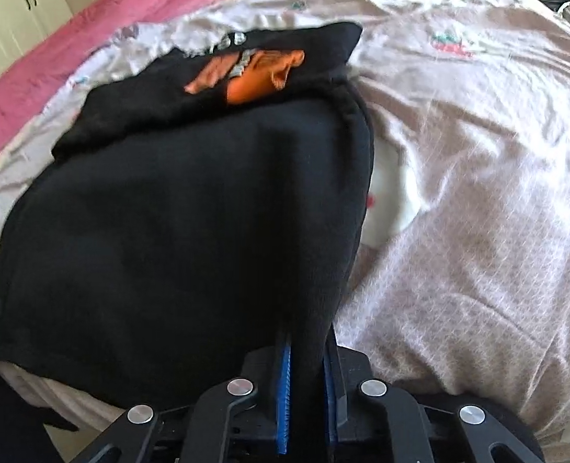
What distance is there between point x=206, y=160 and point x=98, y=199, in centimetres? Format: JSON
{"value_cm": 10.7}
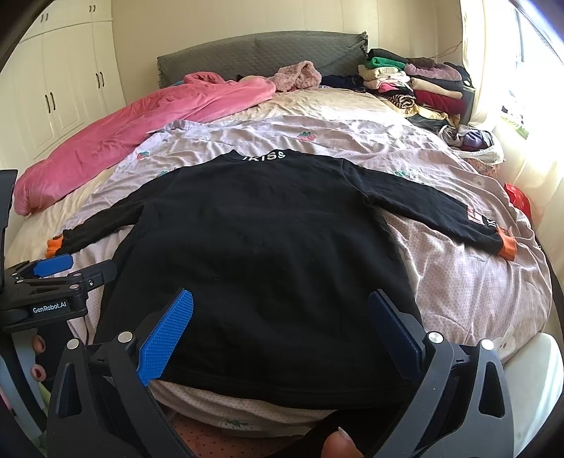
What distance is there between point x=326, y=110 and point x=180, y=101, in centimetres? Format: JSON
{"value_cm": 69.9}
